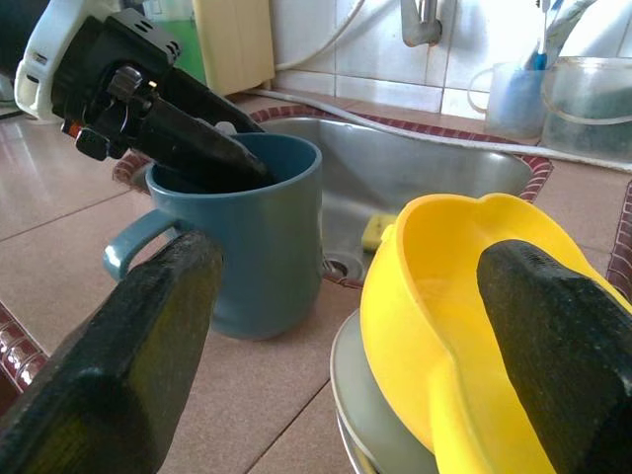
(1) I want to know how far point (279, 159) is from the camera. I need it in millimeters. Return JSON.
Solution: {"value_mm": 227}
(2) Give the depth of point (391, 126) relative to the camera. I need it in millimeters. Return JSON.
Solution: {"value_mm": 550}
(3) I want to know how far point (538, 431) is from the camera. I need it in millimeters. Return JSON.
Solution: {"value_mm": 75}
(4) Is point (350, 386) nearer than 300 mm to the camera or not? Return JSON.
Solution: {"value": true}
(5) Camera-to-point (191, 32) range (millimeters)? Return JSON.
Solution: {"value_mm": 514}
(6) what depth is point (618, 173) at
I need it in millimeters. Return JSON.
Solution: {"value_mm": 394}
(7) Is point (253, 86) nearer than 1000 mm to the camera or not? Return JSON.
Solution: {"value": true}
